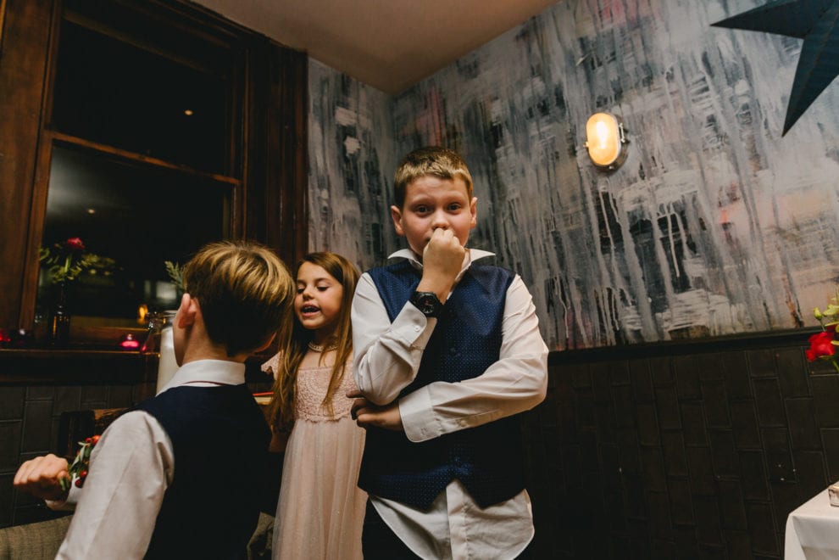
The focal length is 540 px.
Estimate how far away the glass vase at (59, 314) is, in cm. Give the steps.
Opposite edges: (59, 284), (59, 346)
Actual size ≈ 26.3 cm
Apparent size = 346 - 284 = 62 px
Depth = focal length × actual size / apparent size = 540 × 26.3 / 62 = 229.1 cm
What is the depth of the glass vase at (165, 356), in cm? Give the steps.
Opposite edges: (156, 312), (158, 392)
Actual size ≈ 27.3 cm
Apparent size = √((158 - 156)² + (392 - 312)²) = 80 px
Depth = focal length × actual size / apparent size = 540 × 27.3 / 80 = 184.3 cm
